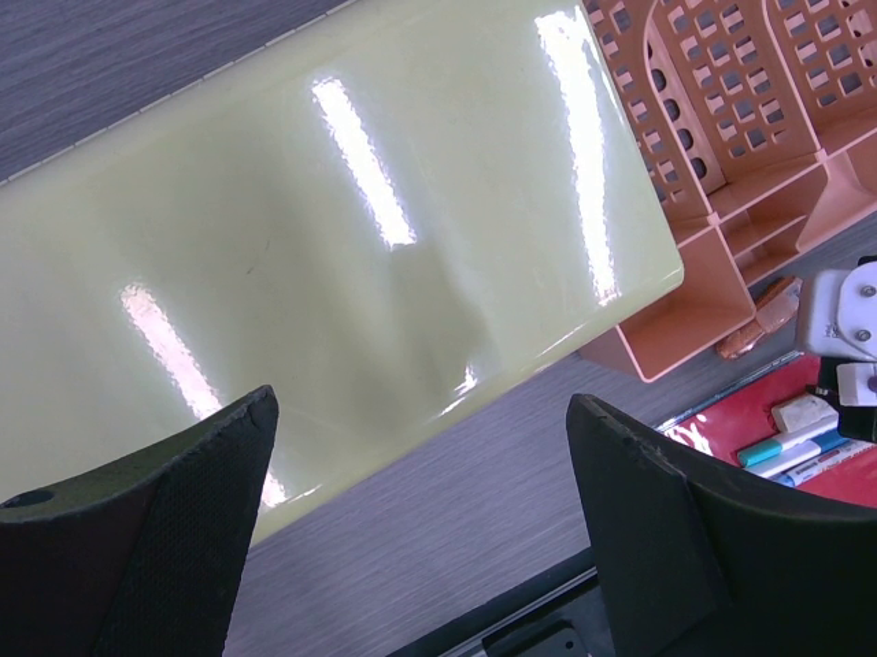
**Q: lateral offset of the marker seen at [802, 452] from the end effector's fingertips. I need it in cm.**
Right: 28.0 cm.

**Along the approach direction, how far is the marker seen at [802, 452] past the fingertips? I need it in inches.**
4.1 in.

